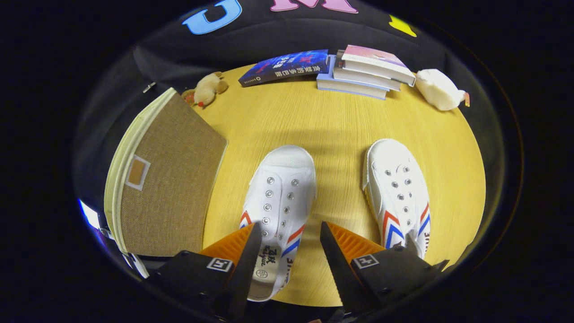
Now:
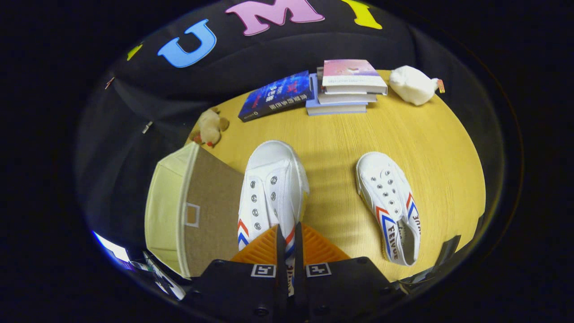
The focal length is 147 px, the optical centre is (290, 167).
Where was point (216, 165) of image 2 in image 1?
[189, 117]
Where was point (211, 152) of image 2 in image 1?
[197, 111]
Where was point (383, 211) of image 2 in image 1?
[393, 219]
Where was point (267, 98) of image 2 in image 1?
[275, 66]
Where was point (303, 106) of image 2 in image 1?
[313, 78]
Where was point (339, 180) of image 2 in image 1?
[340, 165]
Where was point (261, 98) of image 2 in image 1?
[269, 65]
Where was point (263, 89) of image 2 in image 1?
[274, 59]
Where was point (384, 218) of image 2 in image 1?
[392, 228]
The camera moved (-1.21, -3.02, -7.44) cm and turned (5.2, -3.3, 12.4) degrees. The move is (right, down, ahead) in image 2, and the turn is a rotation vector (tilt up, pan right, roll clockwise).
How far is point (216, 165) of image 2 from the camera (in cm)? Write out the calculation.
In image 1: (189, 117)
Lens distortion: too large to triangulate
Depth by eye ~ 26.1 cm
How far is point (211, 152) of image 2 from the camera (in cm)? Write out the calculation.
In image 1: (197, 111)
Lens distortion: too large to triangulate
Depth by eye ~ 48.4 cm
